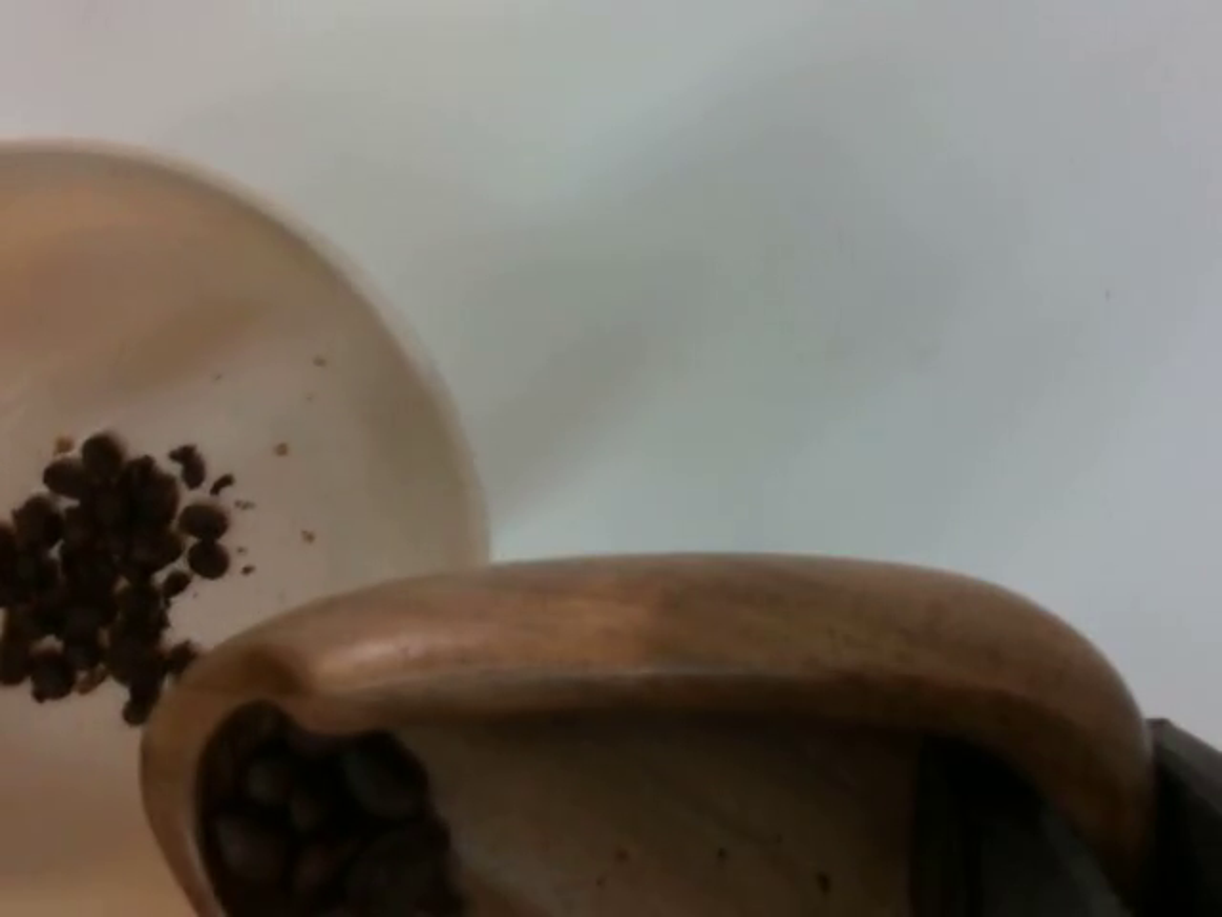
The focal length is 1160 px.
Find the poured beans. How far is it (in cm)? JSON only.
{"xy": [105, 564], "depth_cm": 29.1}
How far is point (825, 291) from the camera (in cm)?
36.0
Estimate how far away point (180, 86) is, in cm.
34.5
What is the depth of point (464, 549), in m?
0.335
